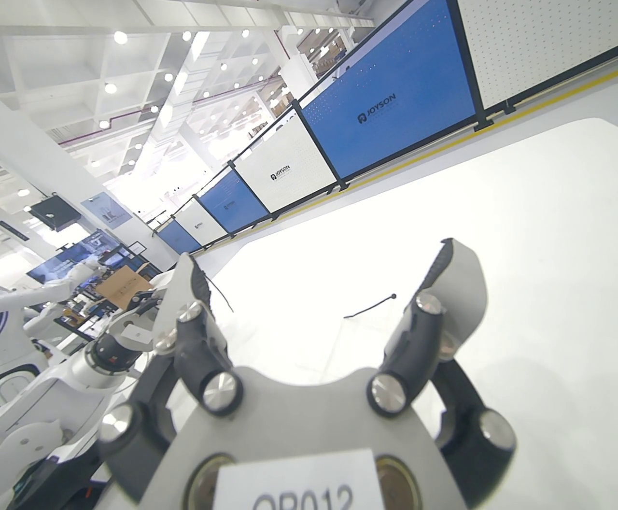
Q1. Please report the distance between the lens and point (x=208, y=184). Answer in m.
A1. approximately 3.68 metres

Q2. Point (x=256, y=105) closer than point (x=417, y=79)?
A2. nope

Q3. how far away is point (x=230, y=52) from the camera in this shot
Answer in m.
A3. approximately 4.74 metres

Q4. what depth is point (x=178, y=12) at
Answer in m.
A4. approximately 3.53 metres

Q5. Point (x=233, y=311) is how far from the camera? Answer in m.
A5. approximately 0.51 metres

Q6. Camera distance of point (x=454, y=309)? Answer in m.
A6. approximately 0.08 metres

